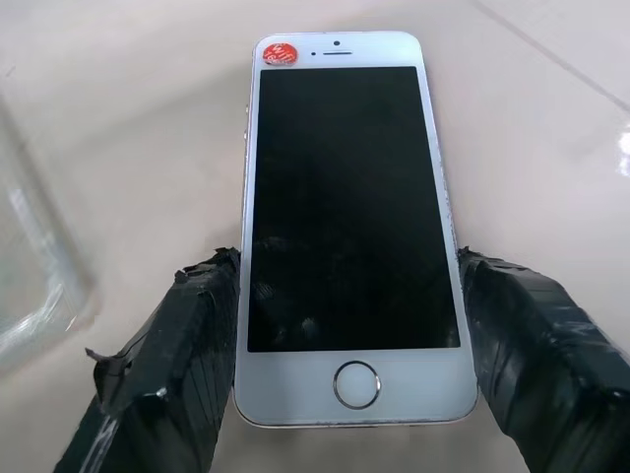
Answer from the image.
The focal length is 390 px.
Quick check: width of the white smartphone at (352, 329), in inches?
About 2.2 inches.
